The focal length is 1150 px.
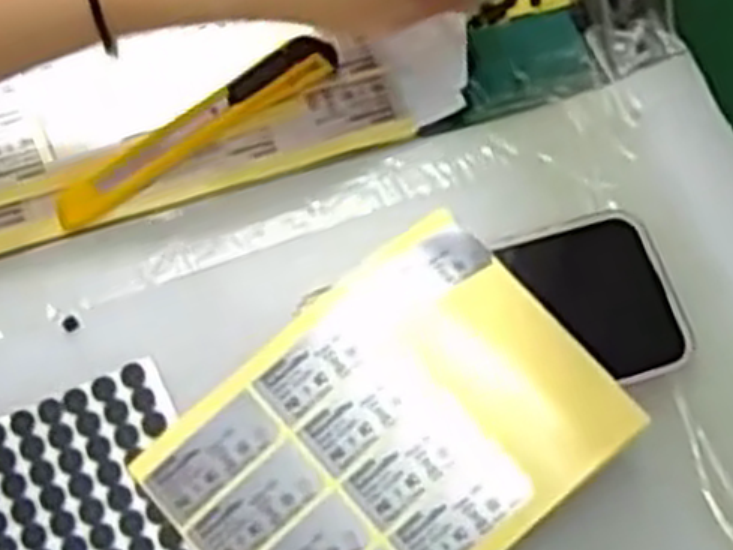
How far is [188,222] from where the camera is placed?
492mm

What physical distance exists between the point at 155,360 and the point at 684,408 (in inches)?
8.38

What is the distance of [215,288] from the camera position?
0.475 meters

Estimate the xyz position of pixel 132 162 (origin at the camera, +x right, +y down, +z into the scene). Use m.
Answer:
(-0.100, -0.048, 0.494)

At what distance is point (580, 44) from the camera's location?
1.782 feet

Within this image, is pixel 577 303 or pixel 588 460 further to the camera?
pixel 577 303

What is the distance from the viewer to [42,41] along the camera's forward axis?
1.329 ft

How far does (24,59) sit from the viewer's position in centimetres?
40.7

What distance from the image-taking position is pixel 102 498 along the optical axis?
434 millimetres

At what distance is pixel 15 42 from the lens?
0.401m

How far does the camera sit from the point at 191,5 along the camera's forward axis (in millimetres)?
413

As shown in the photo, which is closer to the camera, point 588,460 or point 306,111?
point 588,460

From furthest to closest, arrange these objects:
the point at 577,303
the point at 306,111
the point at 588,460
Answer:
the point at 306,111 → the point at 577,303 → the point at 588,460

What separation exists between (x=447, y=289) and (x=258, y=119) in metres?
0.124

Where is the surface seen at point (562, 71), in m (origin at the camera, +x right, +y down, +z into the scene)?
(0.091, -0.094, 0.538)

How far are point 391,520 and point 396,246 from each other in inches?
4.41

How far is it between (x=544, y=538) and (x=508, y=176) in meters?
0.159

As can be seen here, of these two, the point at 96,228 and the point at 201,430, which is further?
the point at 96,228

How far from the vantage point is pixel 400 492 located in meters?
0.421

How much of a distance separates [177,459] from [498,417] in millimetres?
123

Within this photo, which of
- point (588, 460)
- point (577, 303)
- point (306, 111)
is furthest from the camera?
point (306, 111)

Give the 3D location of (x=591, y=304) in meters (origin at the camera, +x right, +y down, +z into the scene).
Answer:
(0.091, 0.012, 0.466)

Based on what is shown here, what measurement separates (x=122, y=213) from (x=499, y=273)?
6.43 inches
